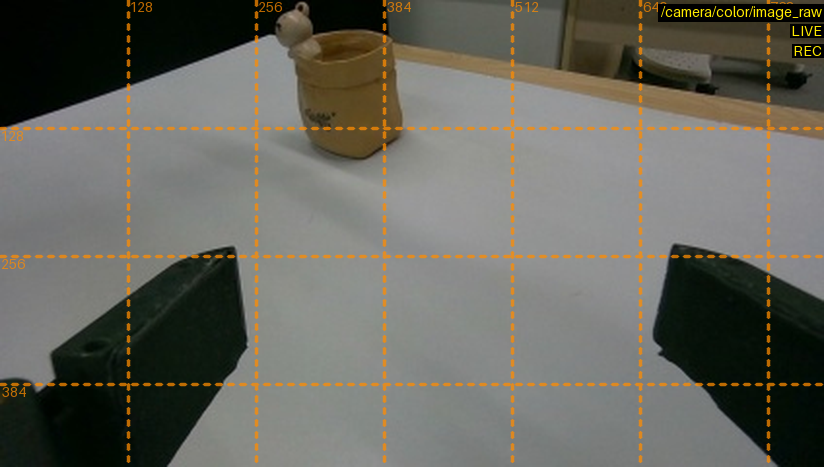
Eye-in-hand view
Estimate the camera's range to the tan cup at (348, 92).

0.300m

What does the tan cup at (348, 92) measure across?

0.075m

